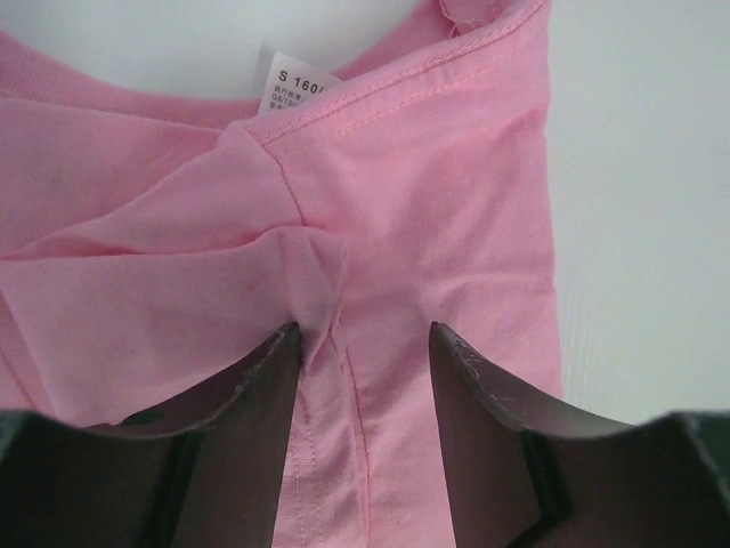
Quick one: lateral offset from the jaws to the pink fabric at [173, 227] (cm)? Left 5.5 cm.
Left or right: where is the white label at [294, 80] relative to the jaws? Left.
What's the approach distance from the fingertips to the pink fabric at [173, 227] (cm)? Approximately 1.2 cm.
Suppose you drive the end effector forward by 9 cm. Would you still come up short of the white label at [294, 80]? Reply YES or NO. NO.
